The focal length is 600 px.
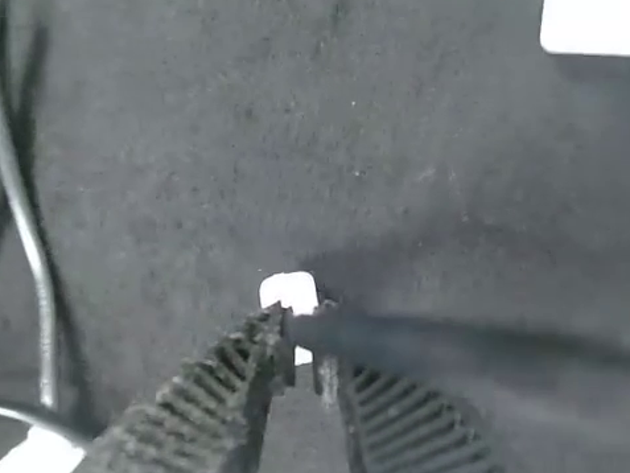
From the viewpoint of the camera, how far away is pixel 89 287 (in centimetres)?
18.2

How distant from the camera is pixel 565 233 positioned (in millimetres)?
168

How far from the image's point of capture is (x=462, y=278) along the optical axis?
173mm

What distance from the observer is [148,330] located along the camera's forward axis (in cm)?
18.3

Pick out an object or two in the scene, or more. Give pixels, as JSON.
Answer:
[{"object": "black cable", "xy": [518, 344]}]

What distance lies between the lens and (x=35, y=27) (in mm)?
171

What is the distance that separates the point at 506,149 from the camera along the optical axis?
16.6 cm

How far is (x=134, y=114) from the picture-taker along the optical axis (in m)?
0.17

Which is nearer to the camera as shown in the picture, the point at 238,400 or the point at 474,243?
the point at 238,400

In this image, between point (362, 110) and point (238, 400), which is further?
point (362, 110)

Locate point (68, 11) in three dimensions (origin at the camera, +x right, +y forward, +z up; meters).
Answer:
(-0.068, 0.170, 0.062)

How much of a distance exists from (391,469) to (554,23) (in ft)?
0.38

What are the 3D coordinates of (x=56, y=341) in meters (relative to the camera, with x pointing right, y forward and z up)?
(-0.079, 0.186, -0.032)

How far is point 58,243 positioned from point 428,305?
0.362ft

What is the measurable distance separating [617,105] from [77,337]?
0.17 m

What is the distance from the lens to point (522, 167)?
166mm

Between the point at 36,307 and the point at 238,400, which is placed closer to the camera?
the point at 238,400

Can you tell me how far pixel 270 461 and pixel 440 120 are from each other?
0.12 meters
